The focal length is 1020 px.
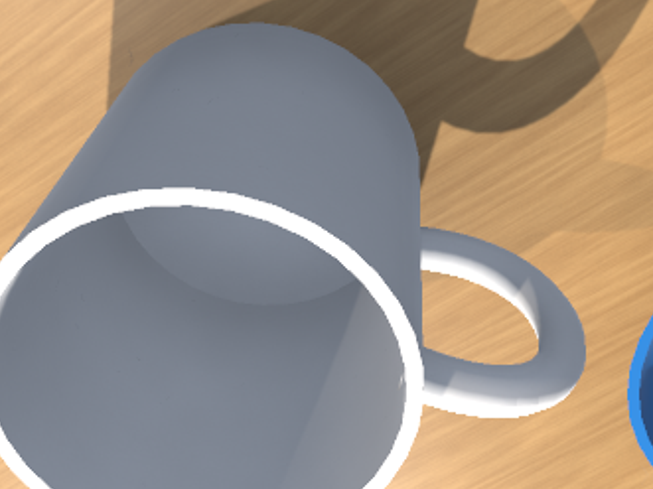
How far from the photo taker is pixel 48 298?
8.29 inches

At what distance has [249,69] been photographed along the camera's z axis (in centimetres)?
20.8

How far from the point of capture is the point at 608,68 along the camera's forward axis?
233 mm

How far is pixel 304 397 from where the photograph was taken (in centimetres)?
23.0

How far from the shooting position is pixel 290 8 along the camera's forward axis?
0.763 ft

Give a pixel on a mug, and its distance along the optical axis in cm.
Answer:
(237, 318), 26.2 cm

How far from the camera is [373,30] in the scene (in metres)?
0.234

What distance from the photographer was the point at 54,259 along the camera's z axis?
0.698ft
